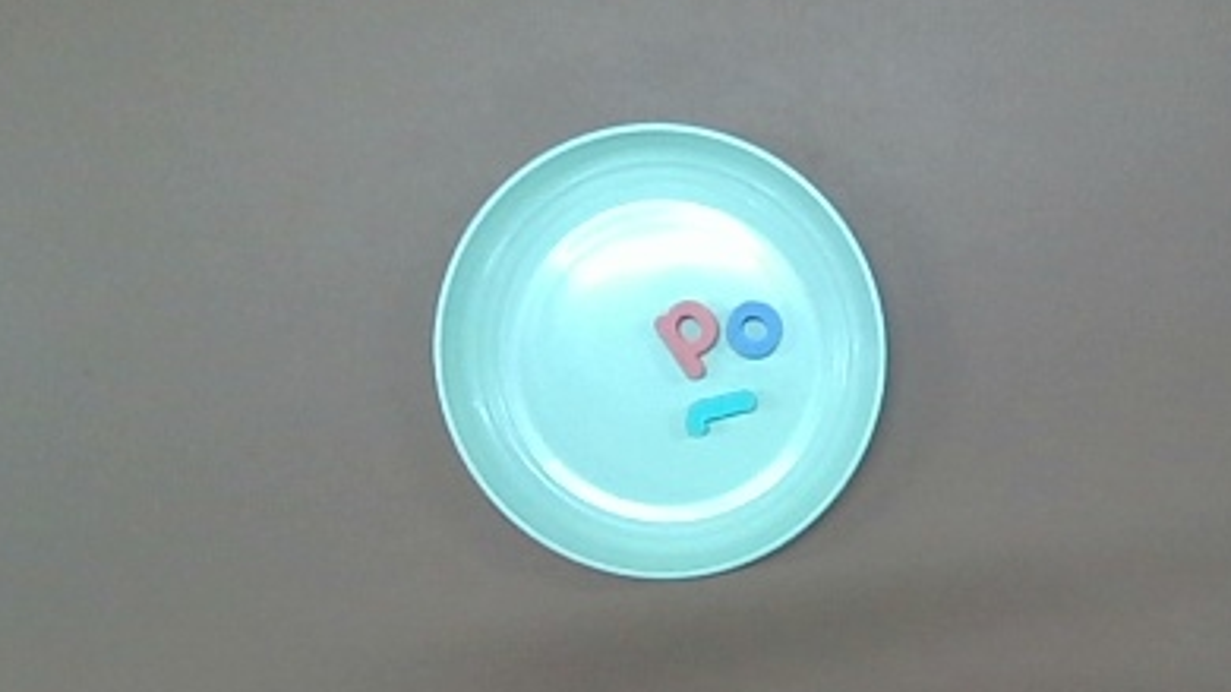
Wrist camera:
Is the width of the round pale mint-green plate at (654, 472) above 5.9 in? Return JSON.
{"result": true}
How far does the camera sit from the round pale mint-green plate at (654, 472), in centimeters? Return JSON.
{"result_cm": 56.0}
